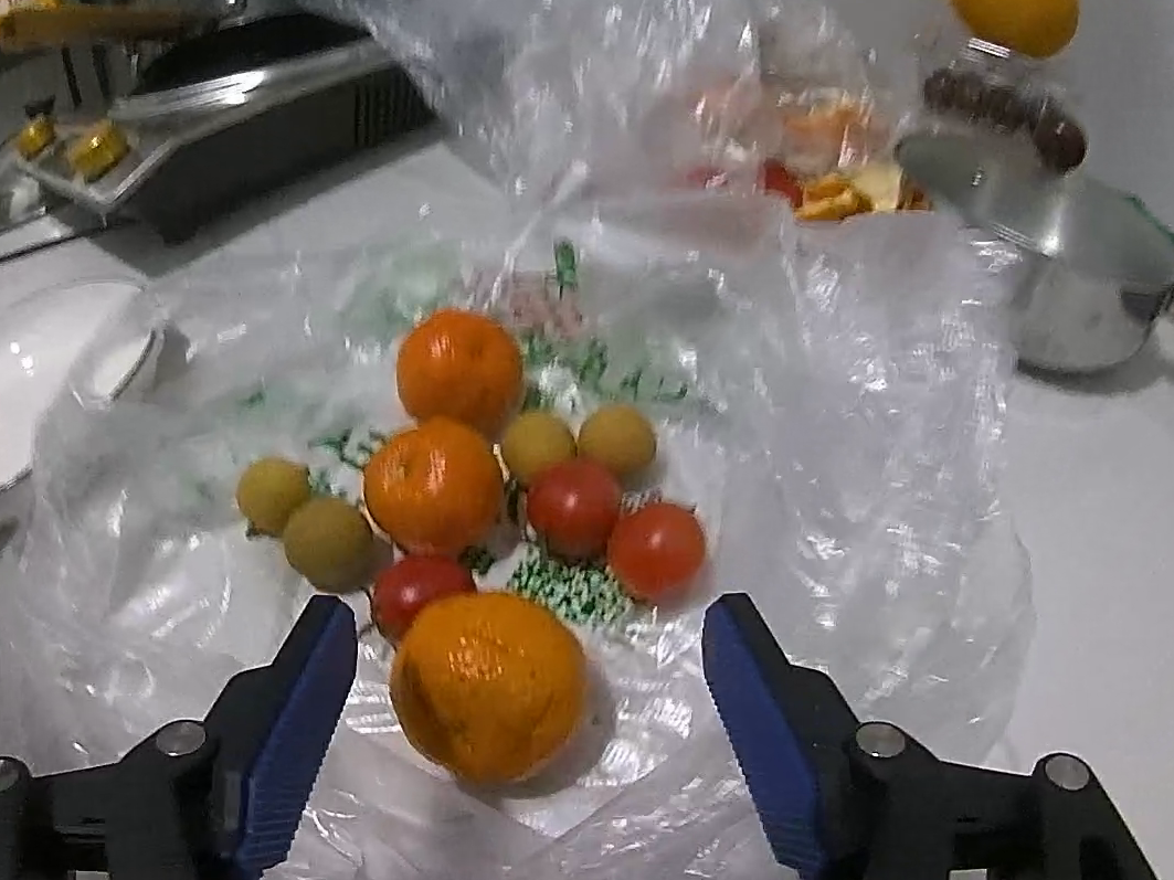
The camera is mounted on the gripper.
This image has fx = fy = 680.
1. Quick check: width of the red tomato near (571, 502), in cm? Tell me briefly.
Probably around 2.7 cm.
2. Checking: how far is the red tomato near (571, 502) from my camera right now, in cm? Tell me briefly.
The depth is 19.3 cm.
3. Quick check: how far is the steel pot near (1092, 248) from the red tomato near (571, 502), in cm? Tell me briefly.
Close to 27.7 cm.
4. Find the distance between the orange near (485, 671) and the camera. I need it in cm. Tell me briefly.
Maybe 13.5 cm.
